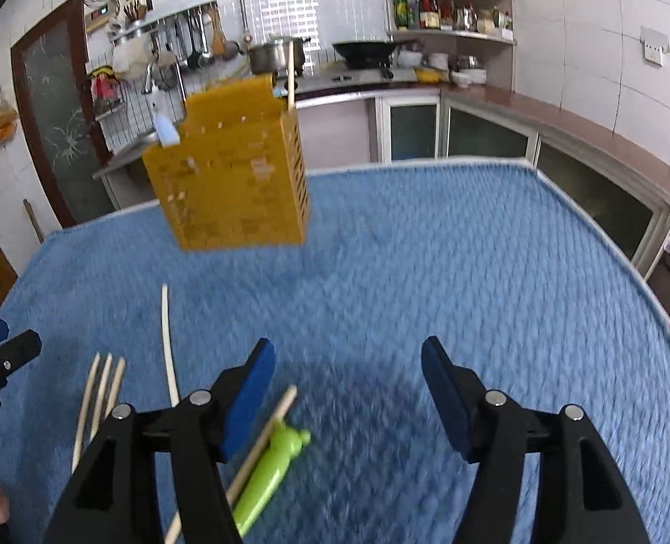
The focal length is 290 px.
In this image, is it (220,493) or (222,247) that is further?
(222,247)

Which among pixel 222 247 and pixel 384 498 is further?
pixel 222 247

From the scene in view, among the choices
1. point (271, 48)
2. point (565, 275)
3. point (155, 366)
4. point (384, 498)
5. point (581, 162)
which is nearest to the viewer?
point (384, 498)

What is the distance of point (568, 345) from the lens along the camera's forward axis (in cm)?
16.8

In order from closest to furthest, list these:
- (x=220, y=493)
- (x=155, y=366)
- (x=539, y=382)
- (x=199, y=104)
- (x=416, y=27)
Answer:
(x=220, y=493) → (x=539, y=382) → (x=155, y=366) → (x=199, y=104) → (x=416, y=27)

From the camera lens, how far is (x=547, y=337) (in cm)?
17.9

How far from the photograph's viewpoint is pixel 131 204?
103.2 centimetres

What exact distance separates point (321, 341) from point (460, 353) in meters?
0.101

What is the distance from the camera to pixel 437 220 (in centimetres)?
30.3

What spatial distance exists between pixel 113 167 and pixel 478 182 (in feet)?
3.960

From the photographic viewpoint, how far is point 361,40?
4.175ft

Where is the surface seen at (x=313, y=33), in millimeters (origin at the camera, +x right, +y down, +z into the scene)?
(-134, -1303, 1179)

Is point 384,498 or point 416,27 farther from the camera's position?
point 416,27

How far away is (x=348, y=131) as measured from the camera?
3.732ft

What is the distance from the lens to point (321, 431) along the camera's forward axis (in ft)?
0.516

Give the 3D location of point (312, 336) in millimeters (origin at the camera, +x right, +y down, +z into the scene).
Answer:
(-16, 48, 210)

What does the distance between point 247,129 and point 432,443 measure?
0.266m

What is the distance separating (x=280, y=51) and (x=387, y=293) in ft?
3.881

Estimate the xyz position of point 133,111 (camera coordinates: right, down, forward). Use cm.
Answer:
(-112.8, -87.3, 112.4)

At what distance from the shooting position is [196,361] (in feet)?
0.659

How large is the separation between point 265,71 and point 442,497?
1.349 m

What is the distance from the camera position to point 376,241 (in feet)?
0.934

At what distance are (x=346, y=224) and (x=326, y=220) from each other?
0.97 inches
